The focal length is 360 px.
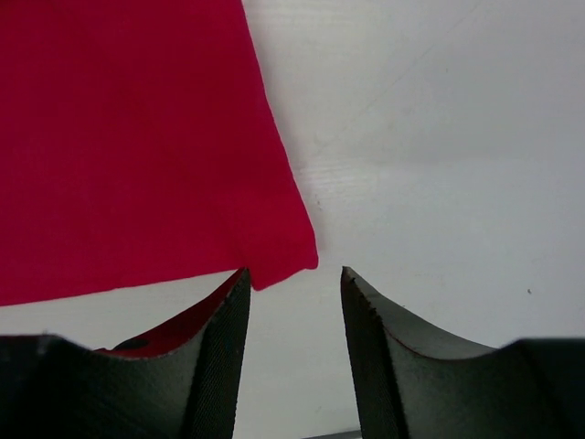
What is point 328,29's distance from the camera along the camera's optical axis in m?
0.199

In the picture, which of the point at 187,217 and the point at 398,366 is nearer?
the point at 398,366

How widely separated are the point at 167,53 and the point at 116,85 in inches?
1.30

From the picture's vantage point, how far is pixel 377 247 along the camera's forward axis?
263 millimetres

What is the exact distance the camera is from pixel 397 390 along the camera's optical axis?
0.235 feet

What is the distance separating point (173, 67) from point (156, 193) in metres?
0.074

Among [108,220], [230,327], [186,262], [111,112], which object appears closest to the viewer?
[230,327]

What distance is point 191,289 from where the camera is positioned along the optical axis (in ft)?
0.837

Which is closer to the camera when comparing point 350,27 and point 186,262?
point 350,27

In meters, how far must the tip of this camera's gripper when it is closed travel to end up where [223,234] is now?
0.103

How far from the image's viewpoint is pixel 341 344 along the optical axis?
297 millimetres

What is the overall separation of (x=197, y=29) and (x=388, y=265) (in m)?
0.199

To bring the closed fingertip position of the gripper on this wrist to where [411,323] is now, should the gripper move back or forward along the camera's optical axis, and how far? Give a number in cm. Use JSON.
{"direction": "back", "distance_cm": 5.8}

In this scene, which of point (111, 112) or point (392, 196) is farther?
point (392, 196)

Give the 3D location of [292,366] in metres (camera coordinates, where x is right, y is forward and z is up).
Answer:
(-0.007, 0.300, -0.118)

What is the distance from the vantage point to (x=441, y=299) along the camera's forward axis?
0.962 ft

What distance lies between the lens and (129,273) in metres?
0.241

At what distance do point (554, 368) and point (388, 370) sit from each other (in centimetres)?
4.9

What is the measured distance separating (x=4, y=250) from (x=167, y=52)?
6.30 inches

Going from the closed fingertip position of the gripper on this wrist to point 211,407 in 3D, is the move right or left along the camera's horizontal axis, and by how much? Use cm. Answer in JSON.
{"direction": "left", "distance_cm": 2.0}

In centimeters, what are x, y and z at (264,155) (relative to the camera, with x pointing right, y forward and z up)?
(-2.2, 22.1, 4.3)

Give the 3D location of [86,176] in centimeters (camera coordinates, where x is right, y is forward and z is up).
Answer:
(-12.6, 21.1, 2.9)

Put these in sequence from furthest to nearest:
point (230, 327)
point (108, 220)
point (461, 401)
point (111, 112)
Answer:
point (108, 220), point (111, 112), point (230, 327), point (461, 401)

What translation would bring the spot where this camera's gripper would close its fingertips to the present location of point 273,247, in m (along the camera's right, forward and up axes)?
(-0.017, 0.100, 0.003)

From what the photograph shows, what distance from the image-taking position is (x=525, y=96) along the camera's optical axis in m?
0.232

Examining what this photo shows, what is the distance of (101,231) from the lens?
0.742 feet

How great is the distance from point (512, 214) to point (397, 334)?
0.764 feet
